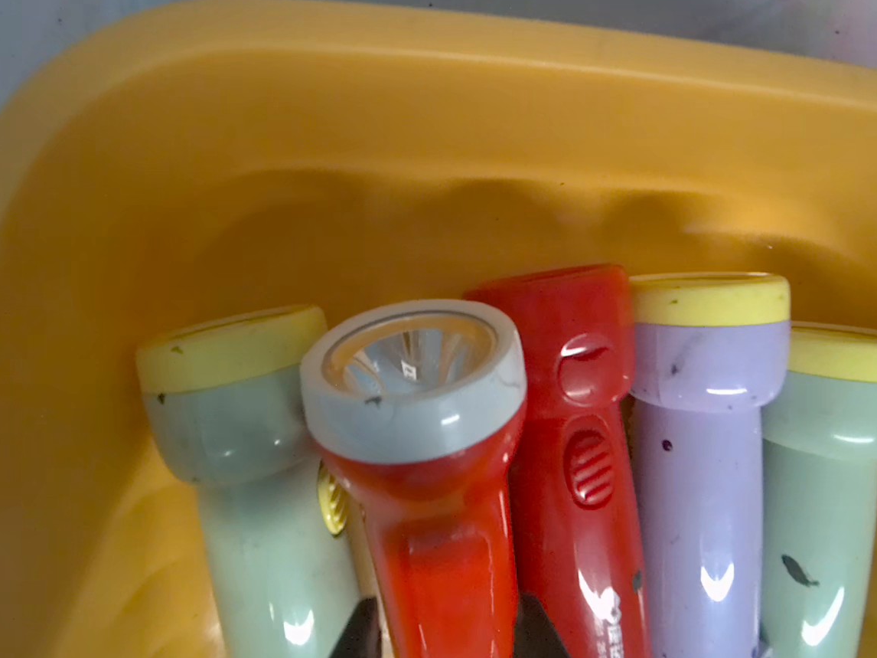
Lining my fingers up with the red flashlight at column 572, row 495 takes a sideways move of 32 mm to the right.
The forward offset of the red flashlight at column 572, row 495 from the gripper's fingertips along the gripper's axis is 34 mm.
